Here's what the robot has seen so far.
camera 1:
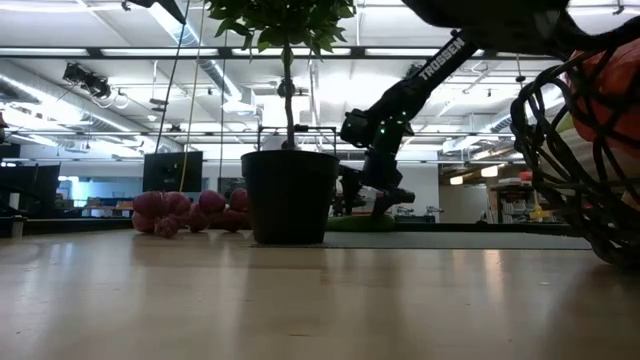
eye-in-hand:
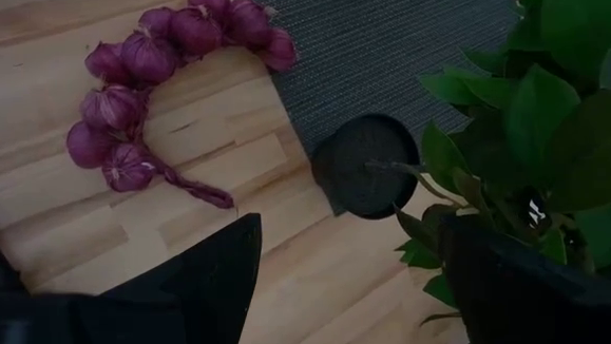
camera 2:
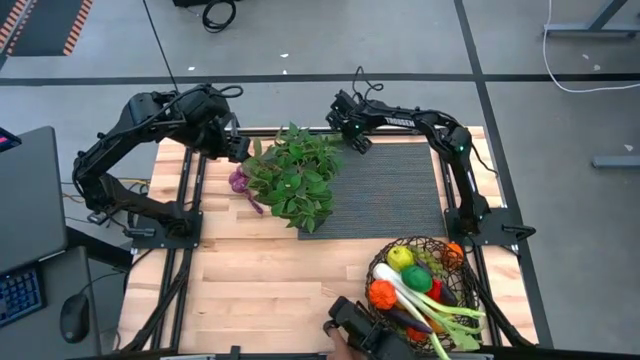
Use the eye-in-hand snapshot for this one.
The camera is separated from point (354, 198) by 15.2 inches.
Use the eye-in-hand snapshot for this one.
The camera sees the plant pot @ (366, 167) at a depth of 15.4 inches.
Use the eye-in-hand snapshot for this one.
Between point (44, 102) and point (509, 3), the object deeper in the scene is point (509, 3).
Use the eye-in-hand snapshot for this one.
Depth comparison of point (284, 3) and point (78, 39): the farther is point (284, 3).
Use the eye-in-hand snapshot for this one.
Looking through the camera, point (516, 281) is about 2.7 inches away.
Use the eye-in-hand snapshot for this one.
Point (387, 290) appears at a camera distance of 20.3 inches.
